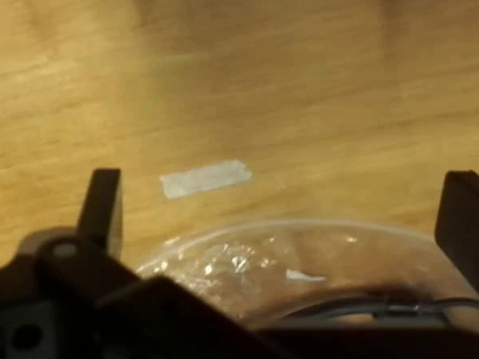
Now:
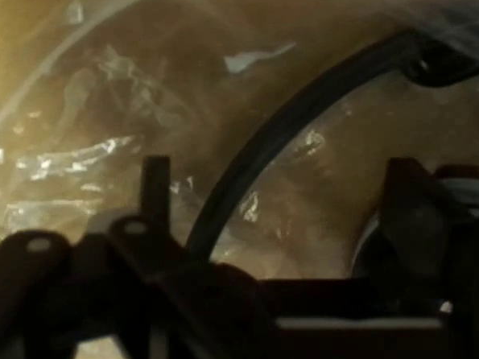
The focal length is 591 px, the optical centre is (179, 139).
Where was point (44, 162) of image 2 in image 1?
hidden
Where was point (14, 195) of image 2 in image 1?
hidden
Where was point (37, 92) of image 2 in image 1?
[188, 252]
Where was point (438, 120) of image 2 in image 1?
hidden
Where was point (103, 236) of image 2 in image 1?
on the gripper
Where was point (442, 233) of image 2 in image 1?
on the gripper
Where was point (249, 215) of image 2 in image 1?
hidden
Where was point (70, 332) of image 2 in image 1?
on the gripper
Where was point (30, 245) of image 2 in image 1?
on the gripper
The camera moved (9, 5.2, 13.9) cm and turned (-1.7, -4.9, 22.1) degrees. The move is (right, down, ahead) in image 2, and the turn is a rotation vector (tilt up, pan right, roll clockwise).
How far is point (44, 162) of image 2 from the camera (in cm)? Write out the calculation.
In image 1: hidden, so can't triangulate
Depth: about 17.9 cm
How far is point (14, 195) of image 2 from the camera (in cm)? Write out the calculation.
In image 1: hidden, so can't triangulate
Depth: about 18.5 cm
